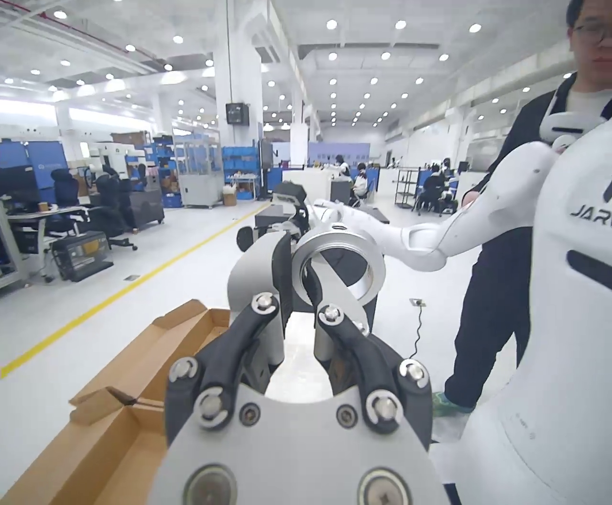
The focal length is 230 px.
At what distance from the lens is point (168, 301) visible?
2.08 m

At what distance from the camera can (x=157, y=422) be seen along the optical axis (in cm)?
42.0

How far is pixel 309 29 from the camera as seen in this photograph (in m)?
6.30

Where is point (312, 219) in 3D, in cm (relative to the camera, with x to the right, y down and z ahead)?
(3.7, -9.1, 58.6)

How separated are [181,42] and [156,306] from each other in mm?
8175

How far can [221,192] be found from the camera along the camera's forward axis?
6.44m

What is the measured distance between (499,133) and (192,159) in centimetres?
939.2

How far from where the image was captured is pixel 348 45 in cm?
701.3

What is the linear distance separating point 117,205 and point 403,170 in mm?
6729

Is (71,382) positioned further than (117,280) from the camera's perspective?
No

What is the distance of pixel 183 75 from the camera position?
688.8 centimetres

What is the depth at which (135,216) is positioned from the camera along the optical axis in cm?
390.2

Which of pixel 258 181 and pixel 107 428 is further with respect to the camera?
pixel 258 181

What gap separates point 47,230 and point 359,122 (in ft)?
28.30

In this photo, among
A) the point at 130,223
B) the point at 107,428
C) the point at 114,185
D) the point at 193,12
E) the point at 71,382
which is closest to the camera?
the point at 107,428

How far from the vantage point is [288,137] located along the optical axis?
836.6cm

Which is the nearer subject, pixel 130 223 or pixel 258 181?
pixel 130 223

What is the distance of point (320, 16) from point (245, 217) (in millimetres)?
5901

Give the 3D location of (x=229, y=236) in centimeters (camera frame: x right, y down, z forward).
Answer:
(-117.4, -31.8, 392.0)

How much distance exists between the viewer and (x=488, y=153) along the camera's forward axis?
6.79m

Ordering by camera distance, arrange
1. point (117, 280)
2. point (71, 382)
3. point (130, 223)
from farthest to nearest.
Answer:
1. point (130, 223)
2. point (117, 280)
3. point (71, 382)

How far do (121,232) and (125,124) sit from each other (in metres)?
6.12

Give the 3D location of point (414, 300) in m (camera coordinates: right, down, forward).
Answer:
(1.103, 0.421, 2.140)
